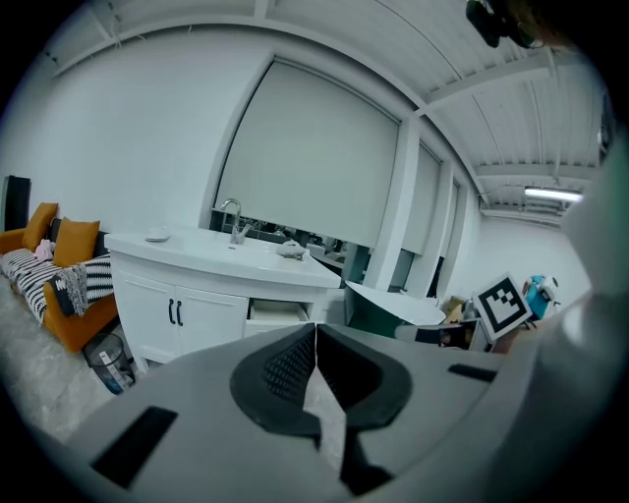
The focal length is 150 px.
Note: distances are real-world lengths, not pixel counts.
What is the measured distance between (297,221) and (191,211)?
0.81 metres

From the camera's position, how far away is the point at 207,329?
0.52m

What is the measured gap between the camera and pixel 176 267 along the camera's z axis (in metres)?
0.44

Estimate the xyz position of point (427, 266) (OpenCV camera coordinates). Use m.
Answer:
(1.644, 0.217, 1.859)

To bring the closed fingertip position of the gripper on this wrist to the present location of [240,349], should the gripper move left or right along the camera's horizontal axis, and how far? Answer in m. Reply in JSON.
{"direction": "left", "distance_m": 0.046}

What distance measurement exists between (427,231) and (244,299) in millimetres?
2410

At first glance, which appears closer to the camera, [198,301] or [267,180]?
[198,301]

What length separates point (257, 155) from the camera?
1.03 metres

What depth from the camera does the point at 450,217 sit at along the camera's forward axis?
82.42 inches

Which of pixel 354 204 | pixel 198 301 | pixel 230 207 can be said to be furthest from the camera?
pixel 354 204

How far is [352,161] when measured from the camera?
131.1 centimetres

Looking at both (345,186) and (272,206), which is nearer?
(272,206)

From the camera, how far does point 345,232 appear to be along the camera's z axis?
1427mm

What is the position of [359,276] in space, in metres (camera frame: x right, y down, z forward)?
(0.598, 0.329, 1.912)

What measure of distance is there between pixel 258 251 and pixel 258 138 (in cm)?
94.6

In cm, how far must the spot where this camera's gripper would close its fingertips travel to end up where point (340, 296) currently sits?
128.9

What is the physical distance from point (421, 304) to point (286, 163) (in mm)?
1879

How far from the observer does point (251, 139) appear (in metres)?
0.98

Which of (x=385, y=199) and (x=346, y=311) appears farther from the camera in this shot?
(x=385, y=199)

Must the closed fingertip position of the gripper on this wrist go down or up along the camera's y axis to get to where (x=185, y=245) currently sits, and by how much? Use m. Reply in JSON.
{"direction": "up", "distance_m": 0.084}

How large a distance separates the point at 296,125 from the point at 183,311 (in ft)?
5.07

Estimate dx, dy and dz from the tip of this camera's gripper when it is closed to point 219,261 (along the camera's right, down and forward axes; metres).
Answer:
(-0.338, -0.019, 0.358)

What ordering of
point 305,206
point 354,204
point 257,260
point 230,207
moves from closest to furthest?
point 257,260, point 230,207, point 305,206, point 354,204

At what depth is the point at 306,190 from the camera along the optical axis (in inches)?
48.15

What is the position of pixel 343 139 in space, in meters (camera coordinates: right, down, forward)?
(0.286, -1.098, 1.239)

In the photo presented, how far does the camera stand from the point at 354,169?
1332mm

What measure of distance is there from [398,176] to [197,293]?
195.3cm
